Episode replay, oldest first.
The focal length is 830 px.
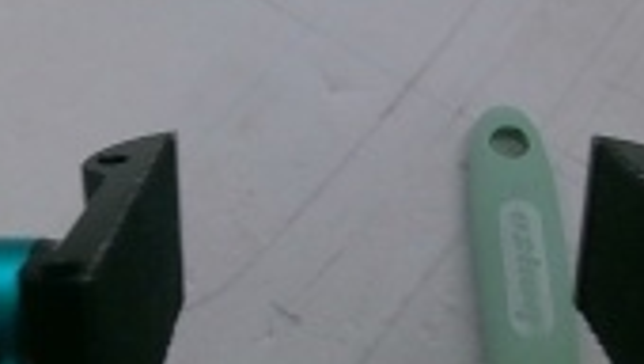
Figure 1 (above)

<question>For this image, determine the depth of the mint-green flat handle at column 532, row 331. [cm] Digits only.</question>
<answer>13.5</answer>
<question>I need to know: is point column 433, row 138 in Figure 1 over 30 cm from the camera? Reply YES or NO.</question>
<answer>NO</answer>
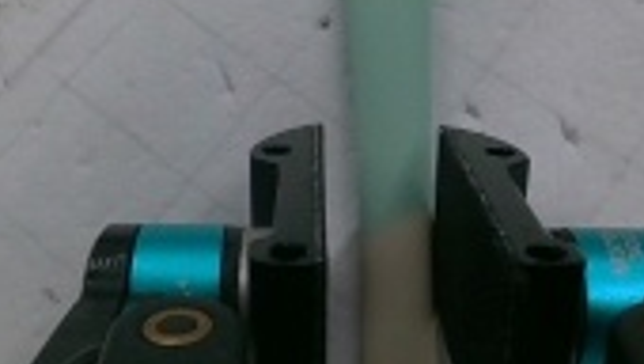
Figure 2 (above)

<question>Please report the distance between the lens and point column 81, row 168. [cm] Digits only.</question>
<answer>11.6</answer>
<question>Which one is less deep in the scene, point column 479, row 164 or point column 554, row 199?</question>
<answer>point column 479, row 164</answer>
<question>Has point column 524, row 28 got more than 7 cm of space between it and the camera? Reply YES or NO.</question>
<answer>YES</answer>
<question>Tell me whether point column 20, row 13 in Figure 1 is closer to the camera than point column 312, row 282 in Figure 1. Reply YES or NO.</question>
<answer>NO</answer>
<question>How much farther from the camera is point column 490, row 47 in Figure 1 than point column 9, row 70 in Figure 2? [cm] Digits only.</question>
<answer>4.9</answer>
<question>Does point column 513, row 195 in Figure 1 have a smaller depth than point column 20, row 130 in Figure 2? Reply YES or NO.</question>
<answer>NO</answer>
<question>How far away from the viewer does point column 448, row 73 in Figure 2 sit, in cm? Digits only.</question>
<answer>12.1</answer>
